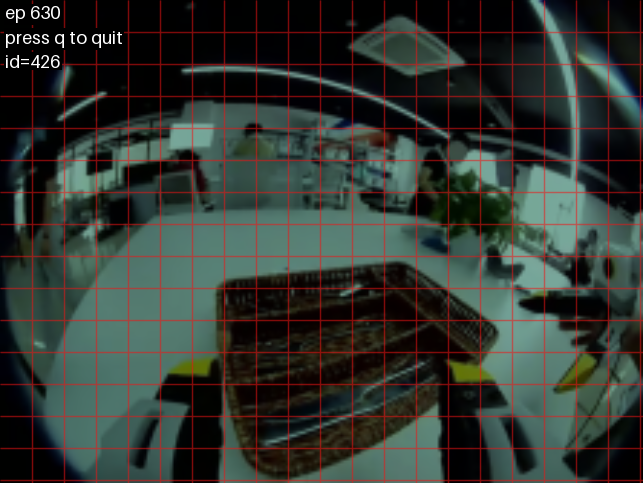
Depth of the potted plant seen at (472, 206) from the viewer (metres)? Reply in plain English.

It's 0.55 m away.

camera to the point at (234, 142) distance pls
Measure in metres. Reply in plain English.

Estimated at 3.54 m.

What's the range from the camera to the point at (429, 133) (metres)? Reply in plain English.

The point at (429, 133) sits about 4.57 m away.

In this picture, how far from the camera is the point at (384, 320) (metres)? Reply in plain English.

About 0.32 m.

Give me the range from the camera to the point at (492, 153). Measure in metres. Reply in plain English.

Depth: 3.37 m.

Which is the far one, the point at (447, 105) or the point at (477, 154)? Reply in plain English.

The more distant is the point at (477, 154).

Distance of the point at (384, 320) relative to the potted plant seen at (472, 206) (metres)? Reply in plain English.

It's about 0.50 m.

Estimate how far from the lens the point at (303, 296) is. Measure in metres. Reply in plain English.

Its depth is about 0.34 m.

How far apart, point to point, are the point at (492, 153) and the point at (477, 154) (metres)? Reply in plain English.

The distance is about 0.44 m.

